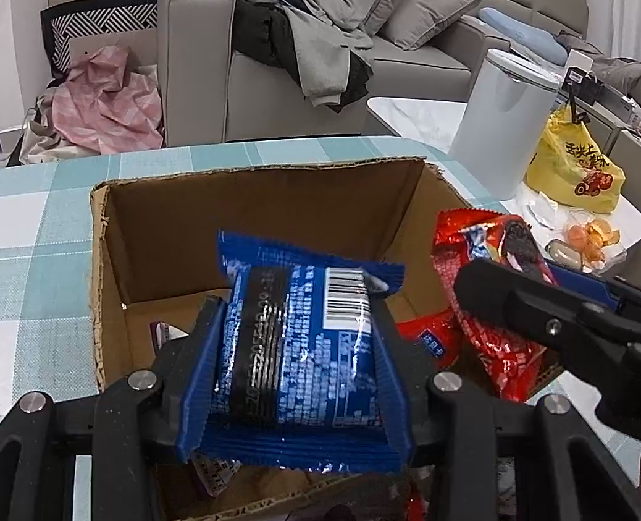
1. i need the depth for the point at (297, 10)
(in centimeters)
99.0 cm.
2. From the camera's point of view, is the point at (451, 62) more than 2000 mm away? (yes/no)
no
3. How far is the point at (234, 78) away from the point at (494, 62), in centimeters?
approx 76.2 cm
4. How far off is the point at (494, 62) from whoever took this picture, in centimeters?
Looks like 47.6 cm.
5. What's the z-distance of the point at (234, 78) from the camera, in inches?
Estimated at 38.8 in.
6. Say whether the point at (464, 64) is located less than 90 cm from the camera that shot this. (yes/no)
no
